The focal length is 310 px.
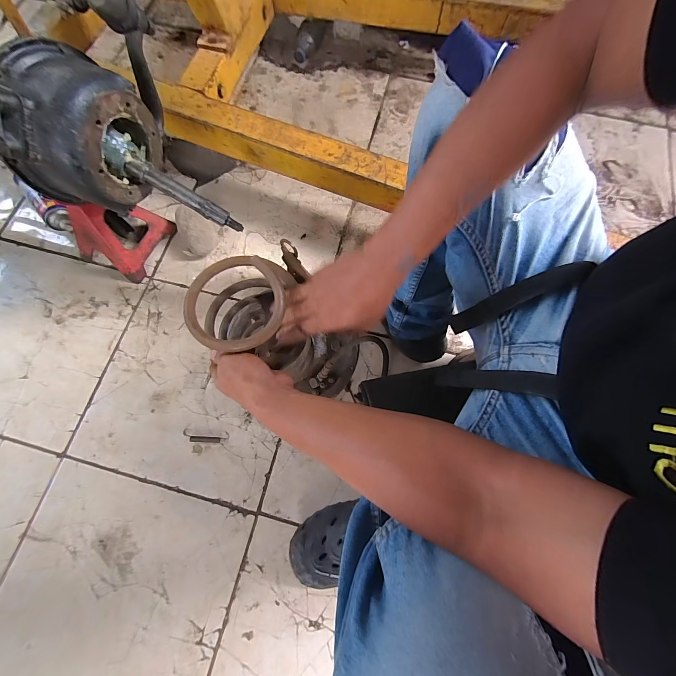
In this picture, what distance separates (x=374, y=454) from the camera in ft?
0.799

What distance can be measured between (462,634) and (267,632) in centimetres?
54.0

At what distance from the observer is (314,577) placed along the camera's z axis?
1.673ft

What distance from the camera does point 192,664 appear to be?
0.514m

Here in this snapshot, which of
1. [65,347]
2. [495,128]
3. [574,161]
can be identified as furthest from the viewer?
[65,347]

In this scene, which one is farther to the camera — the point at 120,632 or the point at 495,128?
the point at 120,632

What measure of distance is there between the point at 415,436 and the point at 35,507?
740mm

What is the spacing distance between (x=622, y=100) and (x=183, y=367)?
0.732m

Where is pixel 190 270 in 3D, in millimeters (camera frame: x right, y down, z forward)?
(-350, -161, 731)

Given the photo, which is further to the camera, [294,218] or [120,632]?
[294,218]

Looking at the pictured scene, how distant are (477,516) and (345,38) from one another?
1278mm

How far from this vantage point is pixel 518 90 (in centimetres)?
22.8

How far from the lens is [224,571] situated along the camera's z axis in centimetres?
55.5

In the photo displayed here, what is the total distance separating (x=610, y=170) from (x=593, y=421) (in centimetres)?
93.7

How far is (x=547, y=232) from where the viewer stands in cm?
33.8

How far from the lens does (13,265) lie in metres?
0.712

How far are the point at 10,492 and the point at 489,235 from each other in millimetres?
917

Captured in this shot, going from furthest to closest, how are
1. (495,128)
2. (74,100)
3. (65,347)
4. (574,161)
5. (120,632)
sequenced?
(65,347)
(120,632)
(74,100)
(574,161)
(495,128)

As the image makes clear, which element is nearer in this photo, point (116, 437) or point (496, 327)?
point (496, 327)

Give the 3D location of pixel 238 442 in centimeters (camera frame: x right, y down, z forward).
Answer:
(-20.0, 21.1, 61.9)

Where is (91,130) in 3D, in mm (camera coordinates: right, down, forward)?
(-306, -258, 381)

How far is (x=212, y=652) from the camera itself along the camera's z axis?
520 millimetres

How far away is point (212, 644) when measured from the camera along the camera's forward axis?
0.522m
